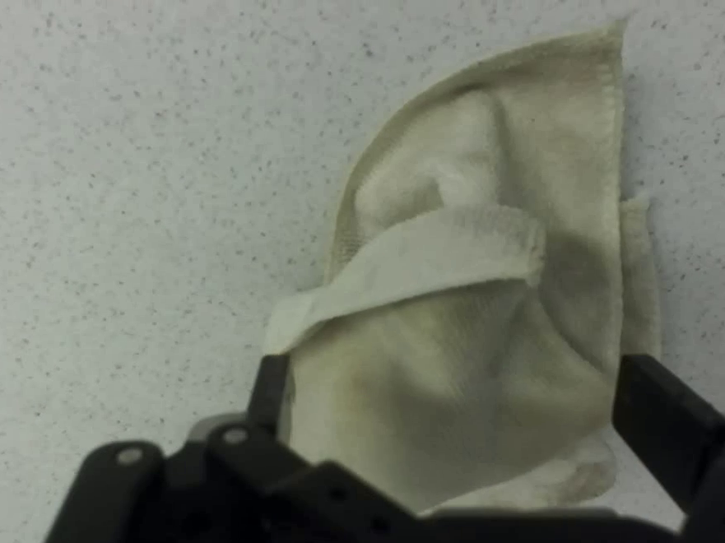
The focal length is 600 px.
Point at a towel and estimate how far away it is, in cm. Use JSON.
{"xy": [471, 319], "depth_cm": 18.3}
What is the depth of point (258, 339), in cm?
25.8
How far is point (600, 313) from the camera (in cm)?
22.1
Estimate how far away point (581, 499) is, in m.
0.27
